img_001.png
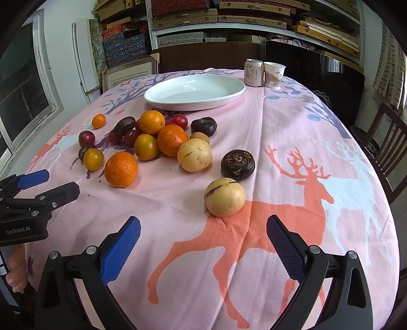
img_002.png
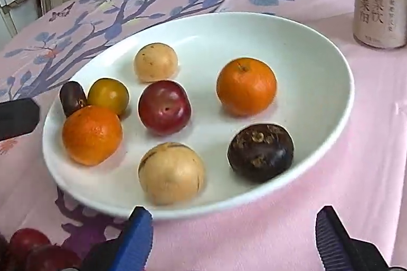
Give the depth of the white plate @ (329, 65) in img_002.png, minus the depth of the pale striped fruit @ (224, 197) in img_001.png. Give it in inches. 4.7 inches
